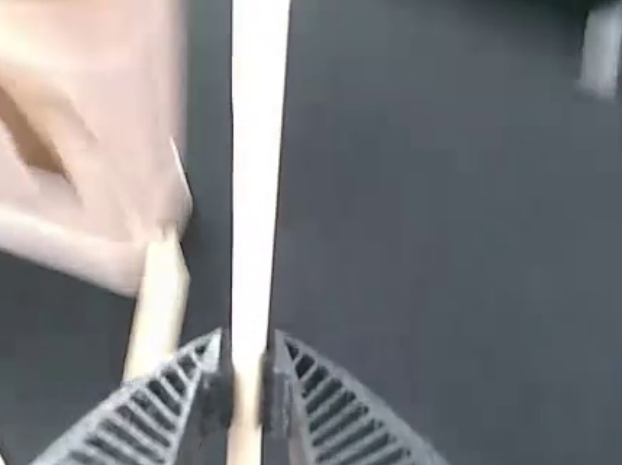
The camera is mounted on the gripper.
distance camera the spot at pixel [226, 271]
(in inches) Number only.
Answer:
13.4
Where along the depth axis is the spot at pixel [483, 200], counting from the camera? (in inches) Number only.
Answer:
15.1
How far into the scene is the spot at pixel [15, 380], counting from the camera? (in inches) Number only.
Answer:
11.9
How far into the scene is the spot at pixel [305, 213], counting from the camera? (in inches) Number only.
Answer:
14.3
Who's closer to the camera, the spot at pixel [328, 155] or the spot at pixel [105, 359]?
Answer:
spot at pixel [105, 359]
